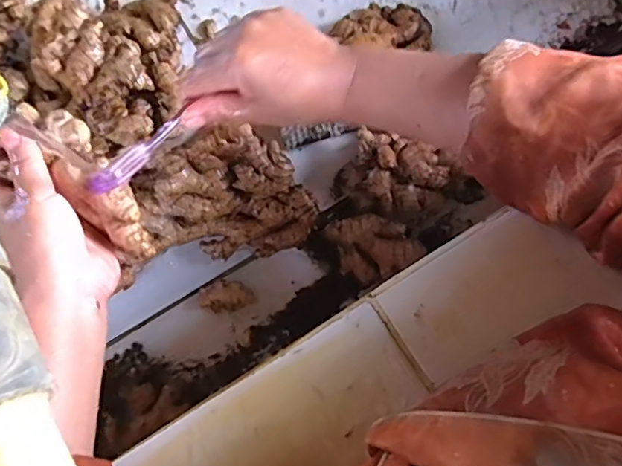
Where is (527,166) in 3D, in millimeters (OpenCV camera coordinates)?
(132, -41, 318)

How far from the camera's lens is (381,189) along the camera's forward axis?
48.0 centimetres

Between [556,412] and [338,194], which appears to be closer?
[556,412]

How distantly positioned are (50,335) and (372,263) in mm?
267

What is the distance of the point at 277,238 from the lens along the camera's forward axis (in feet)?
1.573

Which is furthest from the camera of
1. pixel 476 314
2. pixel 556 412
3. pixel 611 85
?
pixel 476 314

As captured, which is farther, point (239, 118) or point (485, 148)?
point (239, 118)

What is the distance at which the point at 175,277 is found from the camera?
501 millimetres

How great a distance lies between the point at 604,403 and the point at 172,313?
375mm

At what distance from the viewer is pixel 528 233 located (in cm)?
34.6

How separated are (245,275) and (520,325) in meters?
0.255

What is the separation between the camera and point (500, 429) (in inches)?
8.89

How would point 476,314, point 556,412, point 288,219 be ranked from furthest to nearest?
point 288,219 > point 476,314 > point 556,412

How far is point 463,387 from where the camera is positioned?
0.260 metres

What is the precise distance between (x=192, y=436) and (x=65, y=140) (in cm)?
20.0

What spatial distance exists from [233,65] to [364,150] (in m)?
0.170

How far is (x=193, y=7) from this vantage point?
1.853 feet

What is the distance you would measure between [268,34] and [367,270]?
0.734 ft

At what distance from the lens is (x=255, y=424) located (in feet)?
1.062

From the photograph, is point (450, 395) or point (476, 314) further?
point (476, 314)

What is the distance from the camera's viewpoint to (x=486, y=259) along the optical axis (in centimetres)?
34.8

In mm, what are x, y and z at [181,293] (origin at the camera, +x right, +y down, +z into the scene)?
(-118, 57, 501)

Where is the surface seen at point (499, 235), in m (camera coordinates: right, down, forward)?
(0.127, 0.002, 0.350)
